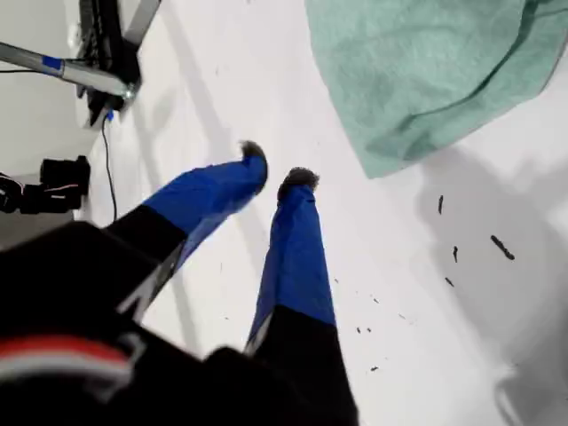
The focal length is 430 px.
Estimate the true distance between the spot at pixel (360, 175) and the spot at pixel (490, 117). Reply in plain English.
Measured in 3D, the distance from the spot at pixel (360, 175) to the spot at pixel (490, 117) is 8.9 centimeters.
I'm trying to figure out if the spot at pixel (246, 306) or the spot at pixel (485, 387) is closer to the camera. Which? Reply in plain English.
Of the spot at pixel (246, 306) and the spot at pixel (485, 387), the one in front from the camera's view is the spot at pixel (485, 387).
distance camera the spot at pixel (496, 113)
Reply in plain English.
The spot at pixel (496, 113) lies at roughly 24.2 centimeters from the camera.
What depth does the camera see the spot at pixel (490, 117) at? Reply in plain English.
Measured from the camera, the spot at pixel (490, 117) is 24.5 centimeters away.
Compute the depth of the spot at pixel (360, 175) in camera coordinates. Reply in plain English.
The camera is separated from the spot at pixel (360, 175) by 30.3 centimeters.
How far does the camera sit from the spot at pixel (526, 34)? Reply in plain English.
Measured from the camera, the spot at pixel (526, 34) is 22.8 centimeters away.
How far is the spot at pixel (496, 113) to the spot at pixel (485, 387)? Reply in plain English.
The real-world distance between the spot at pixel (496, 113) and the spot at pixel (485, 387) is approximately 15.2 centimeters.
